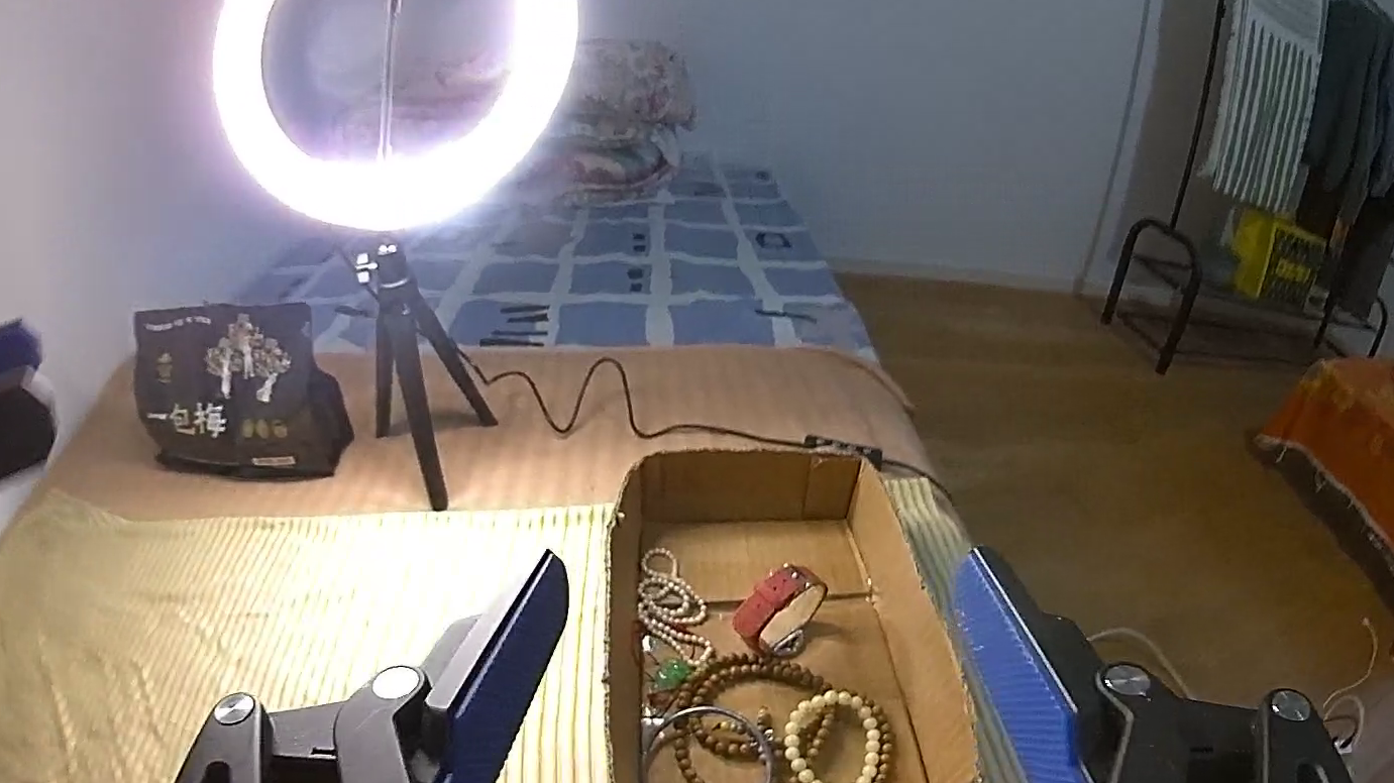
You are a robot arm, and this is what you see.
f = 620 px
Question: Reply with right or left: which side of the red watch is the dark printed bag at (232,396) on in the image?
Answer: left

Question: Which way along the image's horizontal axis does the dark printed bag at (232,396) need to go to meet the cardboard tray at (732,514)? Reply with left or right.
Answer: right

Question: In the camera image, is the dark printed bag at (232,396) up or down from the cardboard tray at (732,514)?
Answer: up

Question: To put the dark printed bag at (232,396) at the red watch, which way in the frame must it move? Answer with up or down.
Answer: down

Question: Would the gripper, opening to 0.039 m, be wide enough for the red watch? Reply YES or NO.
Answer: NO

